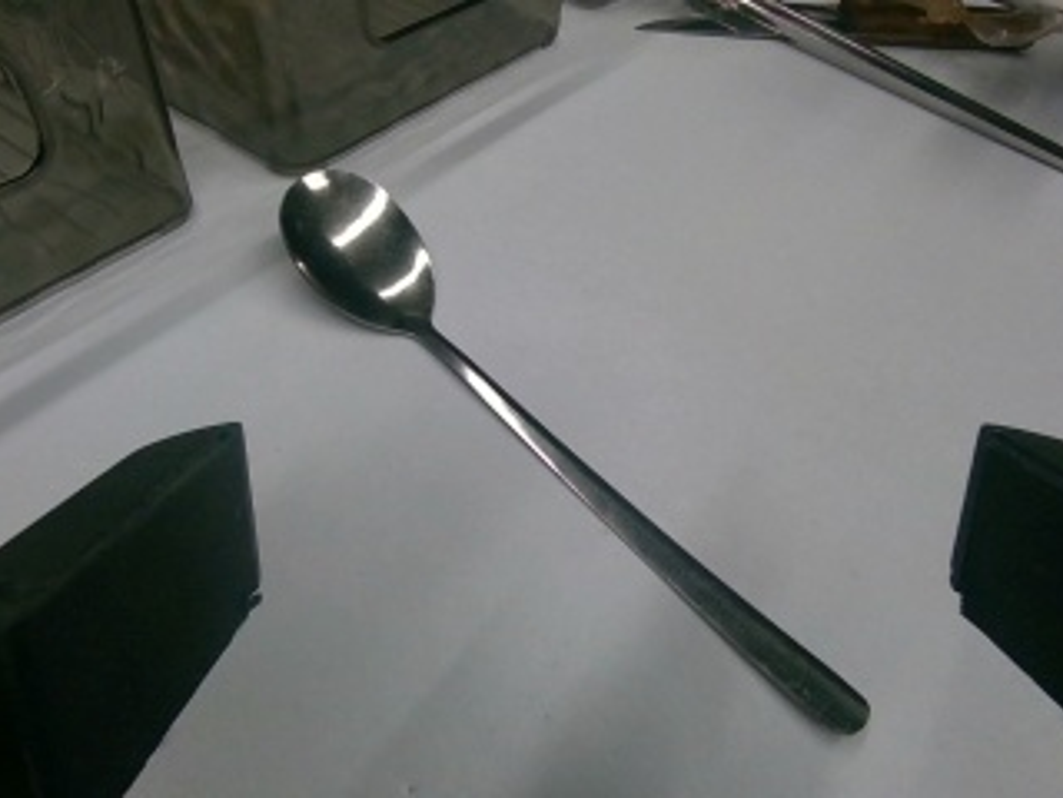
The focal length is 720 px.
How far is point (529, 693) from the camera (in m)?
0.139
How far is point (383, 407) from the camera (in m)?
0.177
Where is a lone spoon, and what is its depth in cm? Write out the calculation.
Location: (499, 400)
Opposite edges: (294, 180), (784, 700)
Apparent size = sqrt((784 - 294)^2 + (700 - 180)^2) = 714 px
Actual size: about 17.4 cm
Distance from the camera = focal length * actual size / apparent size = 720 * 17.4 / 714 = 17.5 cm
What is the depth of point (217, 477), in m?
0.077
